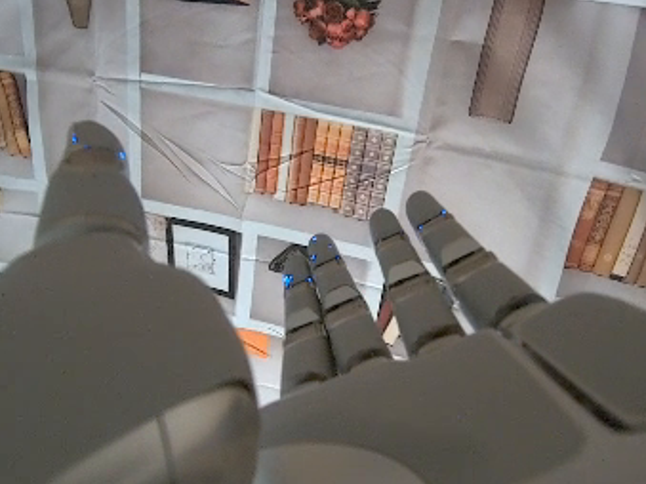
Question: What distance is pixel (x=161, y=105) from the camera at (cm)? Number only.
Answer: 55.8

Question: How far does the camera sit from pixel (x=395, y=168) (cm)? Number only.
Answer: 53.4

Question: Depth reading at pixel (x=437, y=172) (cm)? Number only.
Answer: 52.8

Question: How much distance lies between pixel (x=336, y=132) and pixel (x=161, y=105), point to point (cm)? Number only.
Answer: 23.5

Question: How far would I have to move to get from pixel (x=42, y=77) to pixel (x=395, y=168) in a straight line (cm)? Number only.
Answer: 48.6

